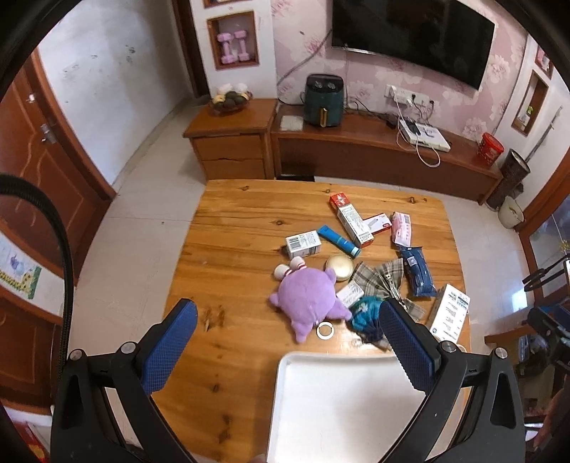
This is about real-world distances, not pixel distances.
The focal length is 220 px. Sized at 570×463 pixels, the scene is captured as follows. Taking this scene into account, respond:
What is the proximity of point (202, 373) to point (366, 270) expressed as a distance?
363 millimetres

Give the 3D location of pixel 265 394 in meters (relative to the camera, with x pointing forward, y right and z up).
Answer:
(0.304, -0.030, -0.269)

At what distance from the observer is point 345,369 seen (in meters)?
0.29

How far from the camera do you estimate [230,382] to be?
312 mm

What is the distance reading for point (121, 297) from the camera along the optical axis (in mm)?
873

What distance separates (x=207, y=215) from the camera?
501mm

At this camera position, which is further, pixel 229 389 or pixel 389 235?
pixel 389 235

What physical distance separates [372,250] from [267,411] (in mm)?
373

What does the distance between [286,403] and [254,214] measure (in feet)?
1.29

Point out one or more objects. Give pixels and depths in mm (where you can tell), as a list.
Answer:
- gold round compact (339, 267): 399 mm
- plaid cloth bow (383, 281): 382 mm
- purple plush toy (308, 297): 347 mm
- low wooden cabinet (356, 142)
- pink pack (401, 228)
- blue tube (338, 240)

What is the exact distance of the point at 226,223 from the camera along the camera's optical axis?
19.19 inches

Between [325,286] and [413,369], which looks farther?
[325,286]

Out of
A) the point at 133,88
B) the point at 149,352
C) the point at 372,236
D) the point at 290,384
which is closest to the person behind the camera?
the point at 149,352

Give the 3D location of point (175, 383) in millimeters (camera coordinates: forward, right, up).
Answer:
(302, -199, -268)

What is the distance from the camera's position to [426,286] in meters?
0.35

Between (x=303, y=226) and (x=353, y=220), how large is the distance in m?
0.11

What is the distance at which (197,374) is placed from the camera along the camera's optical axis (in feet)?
1.03

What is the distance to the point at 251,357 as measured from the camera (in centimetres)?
33.6
